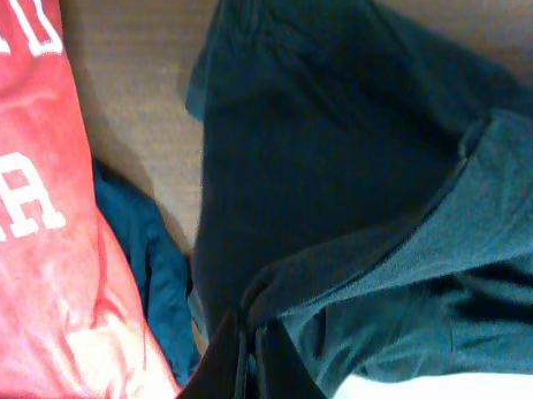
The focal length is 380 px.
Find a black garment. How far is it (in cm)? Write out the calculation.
Position in the image: (130, 210)
Edge pixels: (134, 276), (182, 255)
Span in the image = sqrt((182 - 134)**2 + (276 - 255)**2) = 52 px
True span ~ 3.8 cm
Depth = focal length * true span / span in the image = 380 * 3.8 / 52 = 27.8 cm
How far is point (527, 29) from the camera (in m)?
0.22
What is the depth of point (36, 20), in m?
0.21
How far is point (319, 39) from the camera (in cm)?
22.7
